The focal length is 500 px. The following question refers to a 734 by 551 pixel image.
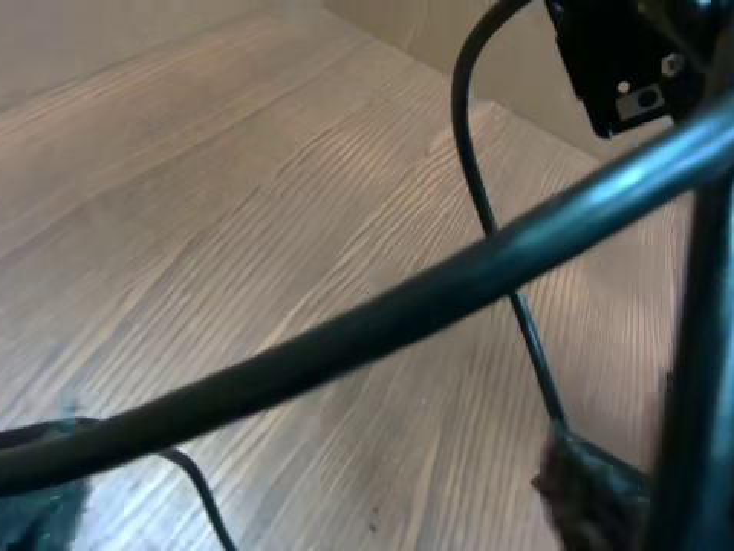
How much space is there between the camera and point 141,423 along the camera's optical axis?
0.055 meters

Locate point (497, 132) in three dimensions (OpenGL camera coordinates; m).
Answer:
(0.204, 0.225, -0.804)

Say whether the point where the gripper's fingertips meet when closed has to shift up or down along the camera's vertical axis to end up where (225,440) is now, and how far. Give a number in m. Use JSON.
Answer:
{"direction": "down", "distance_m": 0.087}

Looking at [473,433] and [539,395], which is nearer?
[473,433]

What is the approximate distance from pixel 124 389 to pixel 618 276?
59.0 cm

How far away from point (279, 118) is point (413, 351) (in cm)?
35.4

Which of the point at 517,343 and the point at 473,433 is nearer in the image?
the point at 473,433

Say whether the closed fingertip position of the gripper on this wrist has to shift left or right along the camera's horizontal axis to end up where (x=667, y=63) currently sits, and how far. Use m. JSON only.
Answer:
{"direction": "right", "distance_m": 0.116}

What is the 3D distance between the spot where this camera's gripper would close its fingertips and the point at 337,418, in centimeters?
31.4

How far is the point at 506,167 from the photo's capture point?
744 millimetres

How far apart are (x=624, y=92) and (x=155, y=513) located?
0.343 metres

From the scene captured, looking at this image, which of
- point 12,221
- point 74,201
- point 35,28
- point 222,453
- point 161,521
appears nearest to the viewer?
point 161,521

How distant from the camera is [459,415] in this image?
0.442 meters

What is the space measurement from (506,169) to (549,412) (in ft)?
1.275

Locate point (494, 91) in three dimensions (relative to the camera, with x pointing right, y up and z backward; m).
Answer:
(0.214, 0.312, -0.864)

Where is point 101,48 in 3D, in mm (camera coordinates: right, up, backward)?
(-314, 270, -559)

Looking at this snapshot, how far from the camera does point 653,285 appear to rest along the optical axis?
0.675 meters

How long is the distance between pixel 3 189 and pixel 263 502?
1.181ft

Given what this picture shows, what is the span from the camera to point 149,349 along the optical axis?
0.377 m

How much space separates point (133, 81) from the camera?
57.9cm

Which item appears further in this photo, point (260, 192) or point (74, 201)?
point (260, 192)

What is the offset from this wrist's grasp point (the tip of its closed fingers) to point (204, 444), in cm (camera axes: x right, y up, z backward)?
(-10.7, -8.8, -25.2)

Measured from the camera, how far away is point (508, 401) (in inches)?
18.47

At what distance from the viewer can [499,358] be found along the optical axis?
1.641 ft

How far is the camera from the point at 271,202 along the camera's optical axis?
530 mm

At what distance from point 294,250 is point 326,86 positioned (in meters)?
0.337

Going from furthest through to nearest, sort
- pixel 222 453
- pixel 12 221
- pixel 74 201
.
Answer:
pixel 74 201, pixel 12 221, pixel 222 453
